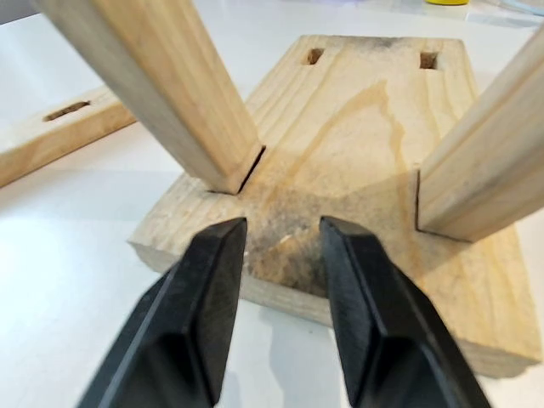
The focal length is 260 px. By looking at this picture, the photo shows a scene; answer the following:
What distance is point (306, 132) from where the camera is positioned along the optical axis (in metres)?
0.147

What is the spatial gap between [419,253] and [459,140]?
0.041m

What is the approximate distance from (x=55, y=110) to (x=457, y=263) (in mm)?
298

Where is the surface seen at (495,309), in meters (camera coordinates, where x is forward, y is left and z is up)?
(0.084, -0.072, -0.030)

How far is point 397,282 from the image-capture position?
0.061 m

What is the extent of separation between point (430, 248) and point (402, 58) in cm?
16.6

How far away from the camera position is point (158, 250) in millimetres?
111

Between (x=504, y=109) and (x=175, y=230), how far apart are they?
0.393 feet

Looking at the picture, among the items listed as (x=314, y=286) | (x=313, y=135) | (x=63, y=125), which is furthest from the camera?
(x=63, y=125)

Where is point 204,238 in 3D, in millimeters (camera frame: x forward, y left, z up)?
(72, 20, -6)

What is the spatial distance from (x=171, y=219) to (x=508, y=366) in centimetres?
13.8

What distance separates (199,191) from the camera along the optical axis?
0.127 meters

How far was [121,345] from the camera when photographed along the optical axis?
0.189ft

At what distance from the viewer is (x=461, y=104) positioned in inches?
5.88

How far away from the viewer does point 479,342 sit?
78 mm

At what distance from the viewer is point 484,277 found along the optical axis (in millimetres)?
90

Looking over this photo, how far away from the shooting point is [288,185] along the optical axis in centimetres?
12.2

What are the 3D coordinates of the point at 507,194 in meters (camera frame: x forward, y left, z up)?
(0.070, -0.063, 0.006)

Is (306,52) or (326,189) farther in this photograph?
(306,52)

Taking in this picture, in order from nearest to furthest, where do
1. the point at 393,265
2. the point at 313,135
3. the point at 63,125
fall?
the point at 393,265
the point at 313,135
the point at 63,125

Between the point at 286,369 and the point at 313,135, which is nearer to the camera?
the point at 286,369

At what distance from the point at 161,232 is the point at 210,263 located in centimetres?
6.1

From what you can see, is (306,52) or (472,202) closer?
(472,202)
